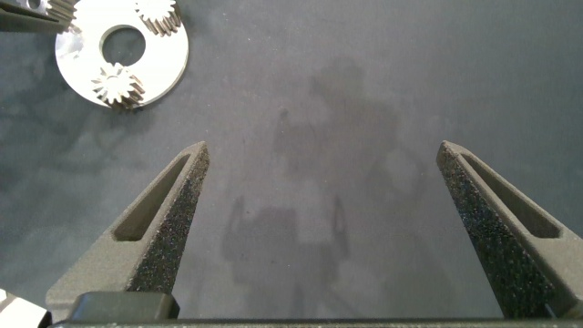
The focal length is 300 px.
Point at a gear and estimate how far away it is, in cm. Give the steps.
Location: (165, 23)
Edges: (141, 18), (179, 18)
Size in the image = 179 − 141 = 38 px
True size ≈ 3.8 cm
Depth = focal length × true size / size in the image = 300 × 3.8 / 38 = 30.0 cm
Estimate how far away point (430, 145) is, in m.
0.341
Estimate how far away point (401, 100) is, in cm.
34.5
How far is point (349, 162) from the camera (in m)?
0.331
